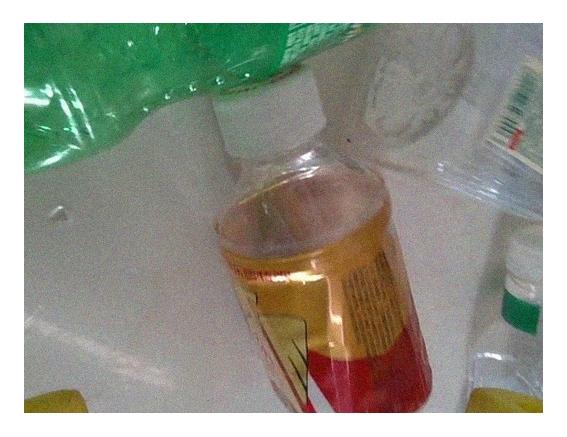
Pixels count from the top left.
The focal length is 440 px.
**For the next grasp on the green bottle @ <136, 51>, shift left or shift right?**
left

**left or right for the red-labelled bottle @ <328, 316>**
right

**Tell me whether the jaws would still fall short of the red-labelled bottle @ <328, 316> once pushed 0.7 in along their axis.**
yes

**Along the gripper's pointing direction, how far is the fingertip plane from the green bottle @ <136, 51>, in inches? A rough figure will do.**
~1 in

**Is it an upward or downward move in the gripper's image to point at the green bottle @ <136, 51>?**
up

